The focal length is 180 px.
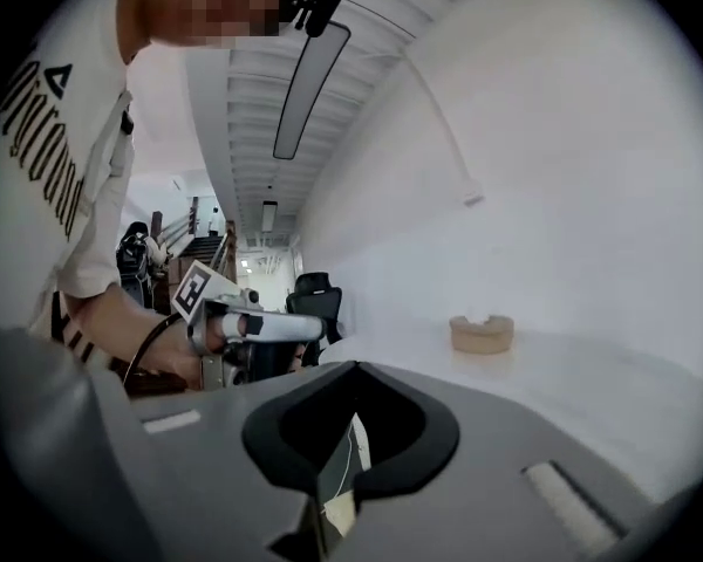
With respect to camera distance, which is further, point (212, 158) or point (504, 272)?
point (212, 158)

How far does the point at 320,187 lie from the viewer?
2191 millimetres

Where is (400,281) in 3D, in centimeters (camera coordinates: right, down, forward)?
(30.4, 0.4, 107.8)

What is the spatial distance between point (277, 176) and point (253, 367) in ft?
8.781

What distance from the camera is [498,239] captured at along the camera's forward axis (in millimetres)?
553

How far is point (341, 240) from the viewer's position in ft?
5.714

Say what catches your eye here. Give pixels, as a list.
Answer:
- long hanging lamp [311, 89]

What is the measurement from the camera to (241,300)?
0.222 m

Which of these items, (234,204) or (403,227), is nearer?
(403,227)

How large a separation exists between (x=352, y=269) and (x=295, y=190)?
6.194 ft

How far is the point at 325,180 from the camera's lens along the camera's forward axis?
2022 mm

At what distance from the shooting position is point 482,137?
1.673 feet

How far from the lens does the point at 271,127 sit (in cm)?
132.2

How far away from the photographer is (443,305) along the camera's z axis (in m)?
0.814

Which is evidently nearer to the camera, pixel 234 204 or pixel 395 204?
pixel 395 204

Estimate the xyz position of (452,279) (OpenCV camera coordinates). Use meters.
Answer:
(0.475, -0.007, 0.759)

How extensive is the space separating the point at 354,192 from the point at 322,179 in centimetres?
93.4

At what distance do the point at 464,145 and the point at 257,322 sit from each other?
0.984 m
